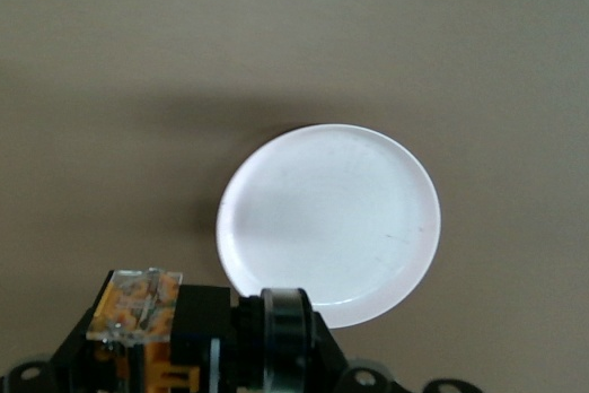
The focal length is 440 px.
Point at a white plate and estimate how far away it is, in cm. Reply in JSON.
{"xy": [331, 210], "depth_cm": 37.6}
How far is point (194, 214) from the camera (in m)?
0.382
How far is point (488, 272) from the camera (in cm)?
39.1
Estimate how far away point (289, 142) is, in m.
0.356
